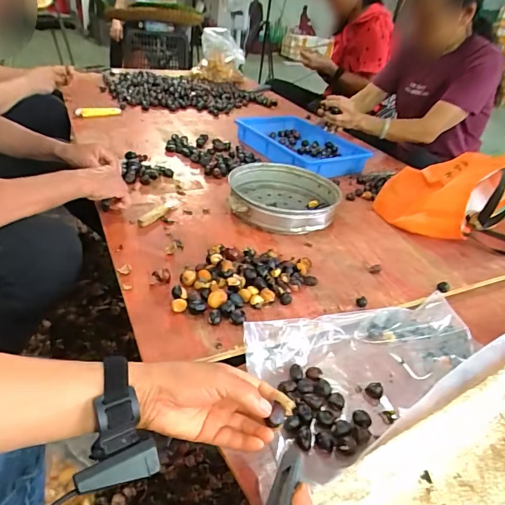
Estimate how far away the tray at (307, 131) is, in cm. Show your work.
Endpoints: (235, 120), (369, 158)
Real span ≈ 42.7 cm
Apparent span = √((369 − 235)² + (158 − 120)²) = 139 px
Focal length ≈ 400 px
Depth = focal length × real span / apparent span = 400 × 42.7 / 139 = 122.9 cm
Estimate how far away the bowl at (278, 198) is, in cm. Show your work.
Endpoints: (227, 178), (340, 203)
Real span ≈ 25.8 cm
Apparent span = √((340 − 227)² + (203 − 178)²) = 116 px
Depth = focal length × real span / apparent span = 400 × 25.8 / 116 = 89.0 cm
